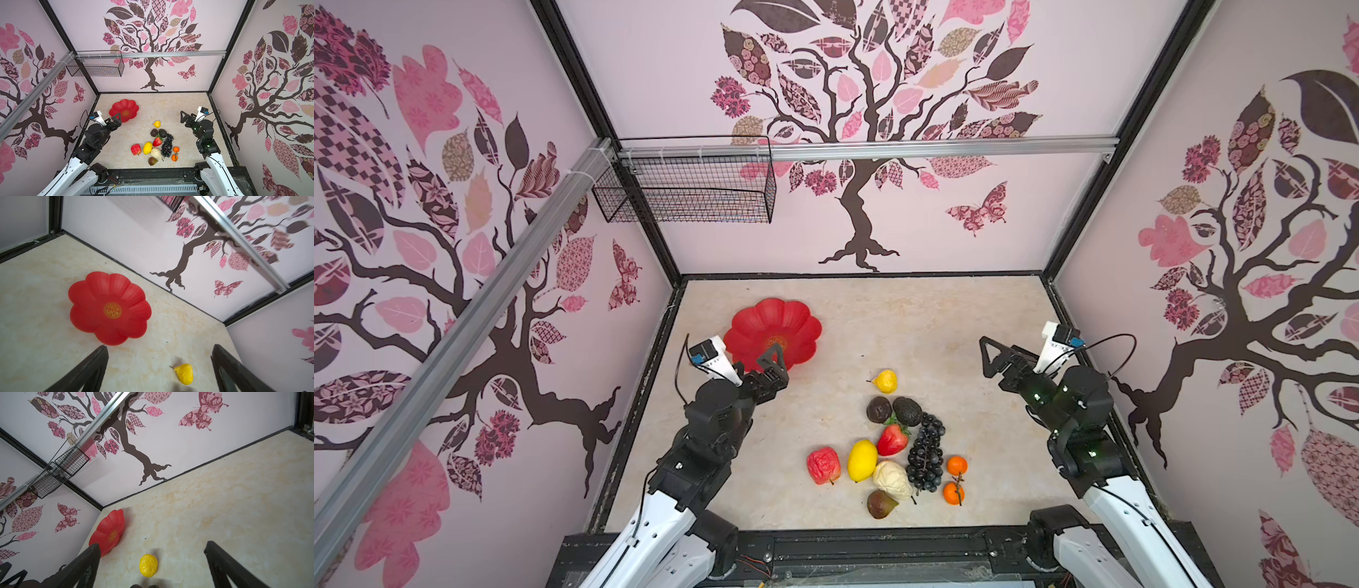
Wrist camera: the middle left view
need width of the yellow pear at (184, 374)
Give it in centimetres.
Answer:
approx. 5.2cm
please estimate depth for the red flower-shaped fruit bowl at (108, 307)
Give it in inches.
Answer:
approx. 15.1in
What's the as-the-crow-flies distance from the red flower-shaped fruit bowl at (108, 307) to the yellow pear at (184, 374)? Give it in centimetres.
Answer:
approx. 32.2cm
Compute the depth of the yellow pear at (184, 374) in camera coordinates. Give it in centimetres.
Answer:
approx. 35.0cm
